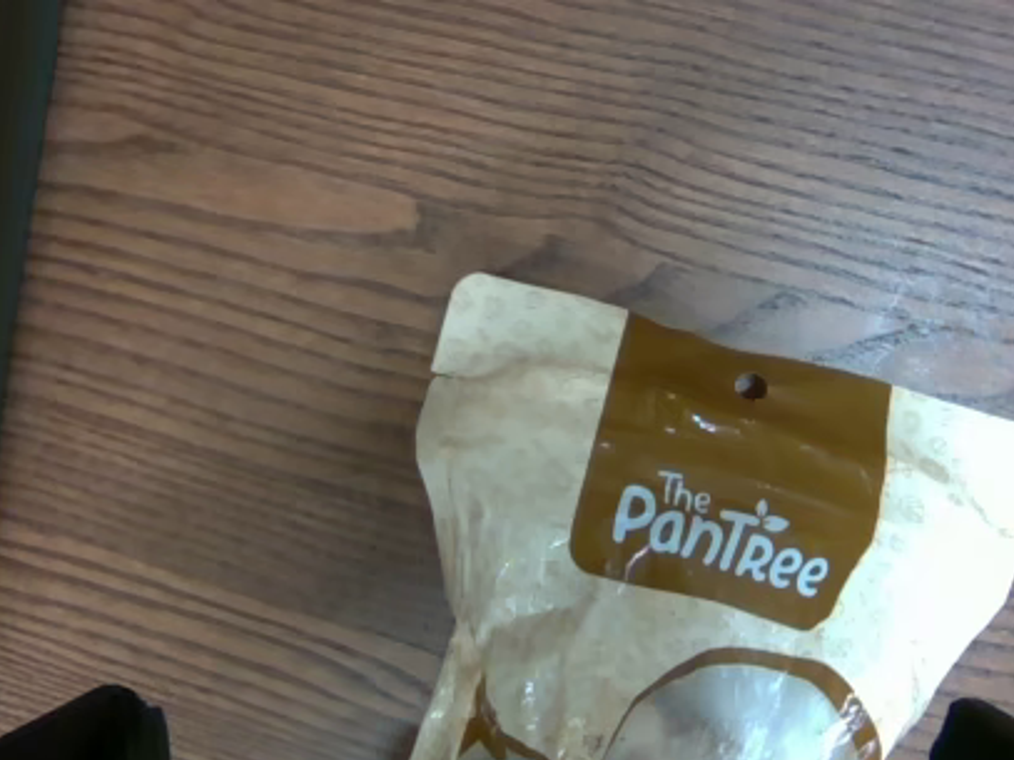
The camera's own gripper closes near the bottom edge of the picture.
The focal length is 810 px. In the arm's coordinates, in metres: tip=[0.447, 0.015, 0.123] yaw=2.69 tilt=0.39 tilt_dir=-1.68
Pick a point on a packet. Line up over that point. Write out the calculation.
Packet: at (738, 519)
Going straight down, the gripper lands at: (587, 566)
Error right in the picture ≈ 0.034 m
Error up in the picture ≈ 0.011 m
Picture right, in the arm's axes = (cos(yaw), sin(yaw)) = (cos(2.69), sin(2.69)) = (-0.900, 0.436)
Picture up, in the arm's axes = (-sin(yaw), cos(yaw)) = (-0.436, -0.900)
Move = error right · picture right + error up · picture up = 0.034 · (-0.900, 0.436) + 0.011 · (-0.436, -0.900) = (-0.035, 0.005) m
New position = tip + move = (0.447, 0.015) + (-0.035, 0.005) = (0.412, 0.020) m
Length of the move = √((-0.035)² + 0.005²) = 0.035 m
Lined up already (within 0.02 m)? 0.035 ≥ 0.02, so no
